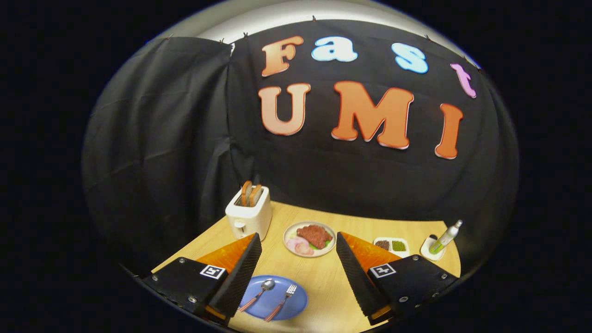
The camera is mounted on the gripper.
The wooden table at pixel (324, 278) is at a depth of fourteen inches.
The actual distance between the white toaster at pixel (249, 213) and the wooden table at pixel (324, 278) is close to thirteen inches.
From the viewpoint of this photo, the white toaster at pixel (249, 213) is seventeen inches away.
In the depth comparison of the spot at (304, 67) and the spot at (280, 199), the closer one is the spot at (304, 67).
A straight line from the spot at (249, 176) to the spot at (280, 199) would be eleven inches long.
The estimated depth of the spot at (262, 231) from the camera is twenty inches.
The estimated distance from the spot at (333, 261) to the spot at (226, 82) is forty-nine inches.
